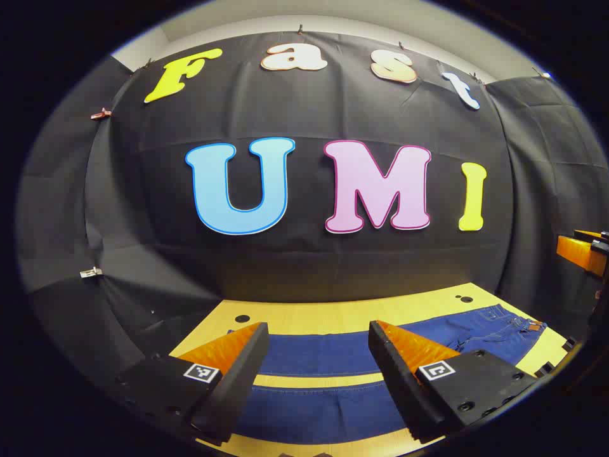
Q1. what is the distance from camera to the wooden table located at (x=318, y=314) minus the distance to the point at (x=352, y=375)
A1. Roughly 30.2 cm farther from the camera.

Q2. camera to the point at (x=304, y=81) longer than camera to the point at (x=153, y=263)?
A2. No.

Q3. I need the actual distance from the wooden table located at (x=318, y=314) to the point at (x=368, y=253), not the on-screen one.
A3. Roughly 28.3 cm.

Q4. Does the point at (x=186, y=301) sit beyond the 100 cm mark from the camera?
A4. No.

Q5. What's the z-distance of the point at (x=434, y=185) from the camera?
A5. Depth: 56.0 cm.

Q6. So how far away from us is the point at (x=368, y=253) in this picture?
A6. Close to 62.9 cm.

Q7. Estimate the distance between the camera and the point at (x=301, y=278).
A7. Close to 64.7 cm.

